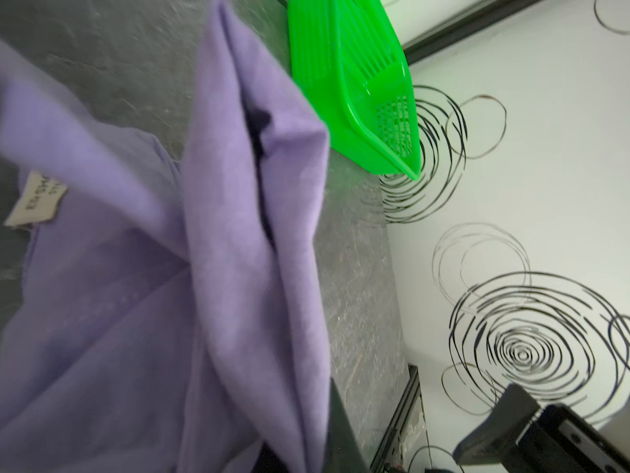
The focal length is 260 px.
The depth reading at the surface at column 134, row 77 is 0.21 m.
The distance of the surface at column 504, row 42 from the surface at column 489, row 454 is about 0.68 m.
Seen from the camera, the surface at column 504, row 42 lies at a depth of 0.55 m.
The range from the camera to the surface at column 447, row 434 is 0.70 m.
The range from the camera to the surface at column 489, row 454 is 0.21 m.
